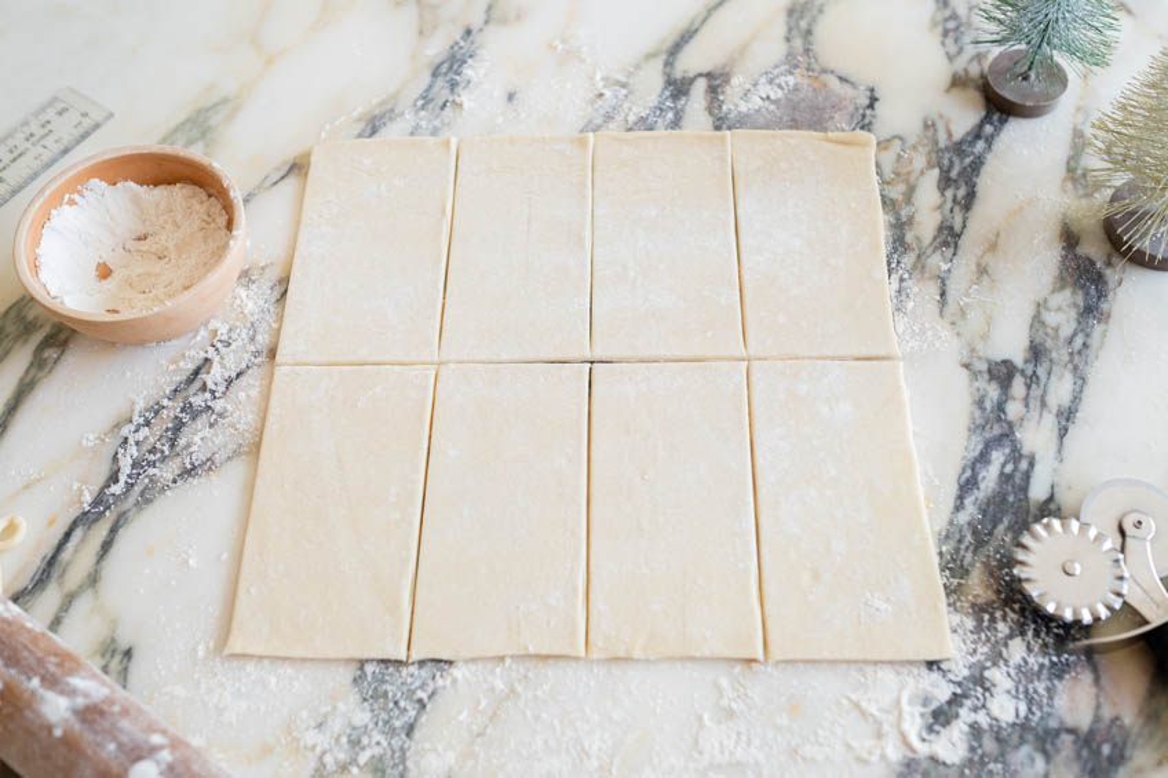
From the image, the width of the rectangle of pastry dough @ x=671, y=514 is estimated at 0.058 m.
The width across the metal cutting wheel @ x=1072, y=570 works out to 0.041 m.
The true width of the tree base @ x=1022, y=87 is 0.032 m.
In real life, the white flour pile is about 0.076 m long.
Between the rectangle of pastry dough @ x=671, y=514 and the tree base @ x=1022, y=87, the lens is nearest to the rectangle of pastry dough.
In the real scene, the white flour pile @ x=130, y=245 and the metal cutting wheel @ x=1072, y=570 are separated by 0.375 m, point to point.
